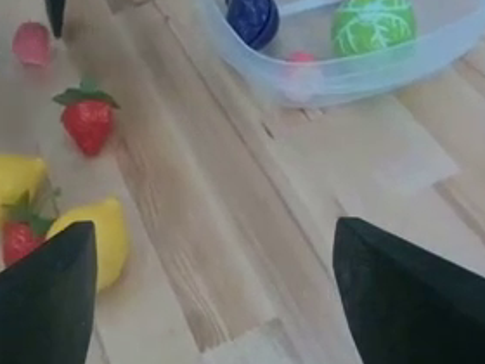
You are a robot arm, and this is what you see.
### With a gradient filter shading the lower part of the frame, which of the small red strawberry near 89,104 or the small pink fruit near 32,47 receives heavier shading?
The small red strawberry

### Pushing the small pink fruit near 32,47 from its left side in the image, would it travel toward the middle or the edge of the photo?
The middle

